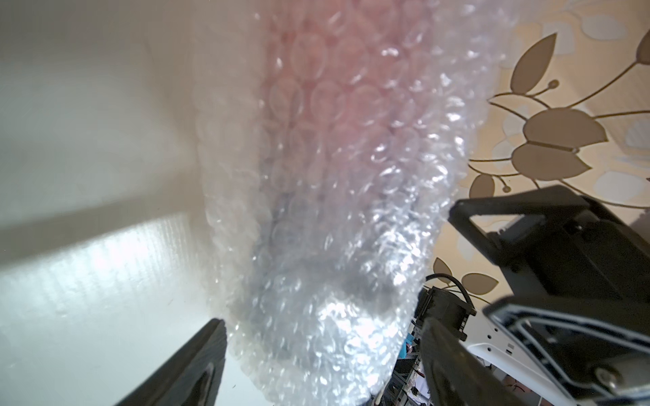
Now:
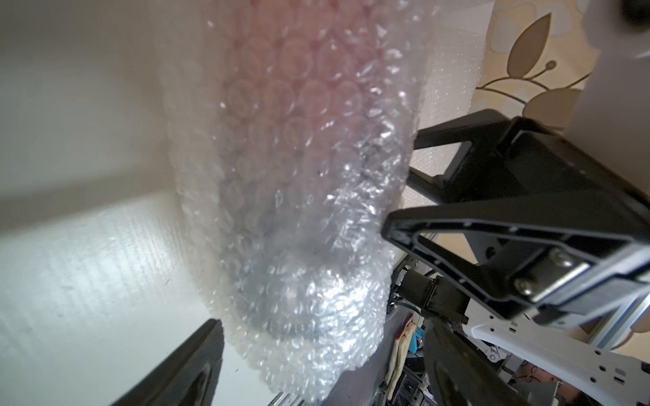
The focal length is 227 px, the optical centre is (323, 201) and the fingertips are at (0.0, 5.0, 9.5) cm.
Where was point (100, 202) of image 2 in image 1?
[107, 226]
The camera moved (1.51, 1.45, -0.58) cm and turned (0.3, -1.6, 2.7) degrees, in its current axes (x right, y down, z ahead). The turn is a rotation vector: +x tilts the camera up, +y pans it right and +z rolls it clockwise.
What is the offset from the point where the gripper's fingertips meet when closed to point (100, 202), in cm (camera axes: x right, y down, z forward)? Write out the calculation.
Same point in image 1: (107, 226)
Lens distortion: small
Without the rotation = (107, 226) rotated by (-0.3, 1.6, -2.7) degrees = (120, 236)
Shift in y = 236 - 202 = 34 px
Pixels from centre = 236 - 201 = 35 px
Depth = (focal length * move down - pixels from centre * move ahead) / shift = (227 * 1.45 - 35 * (-0.58)) / 34 = (329.15 - (-20.3)) / 34 = 349.45 / 34 = 10.3 cm
Right of the camera = (x - centre x) * depth / focal length = (100 - 323) * 10.3 / 227 = -10.1 cm
Down from the camera = (y - centre y) * depth / focal length = (202 - 201) * 10.3 / 227 = 0.0 cm
Offset = (right, down, depth) - fingertips = (-10.1, 0.0, 10.3) - (0.0, 5.0, 9.5) = (-10.1, -5.0, 0.8) cm
Between the fingers? no
